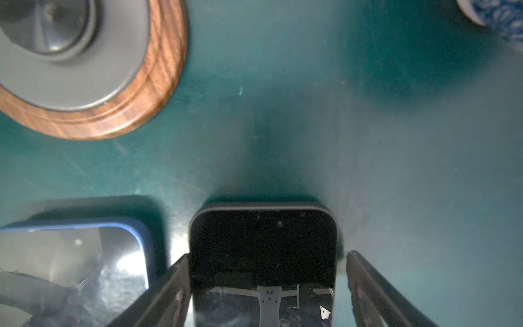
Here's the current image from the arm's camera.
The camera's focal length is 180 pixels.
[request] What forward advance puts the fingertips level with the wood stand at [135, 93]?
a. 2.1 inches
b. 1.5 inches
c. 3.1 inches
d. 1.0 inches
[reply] d
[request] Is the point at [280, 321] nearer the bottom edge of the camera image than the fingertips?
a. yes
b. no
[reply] a
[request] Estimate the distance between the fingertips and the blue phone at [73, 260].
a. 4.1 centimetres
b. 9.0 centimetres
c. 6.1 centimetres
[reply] b
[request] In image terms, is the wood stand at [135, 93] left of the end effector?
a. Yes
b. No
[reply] a
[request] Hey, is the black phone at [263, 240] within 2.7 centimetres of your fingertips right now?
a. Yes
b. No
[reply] a
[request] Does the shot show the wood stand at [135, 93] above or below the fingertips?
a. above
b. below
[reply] a
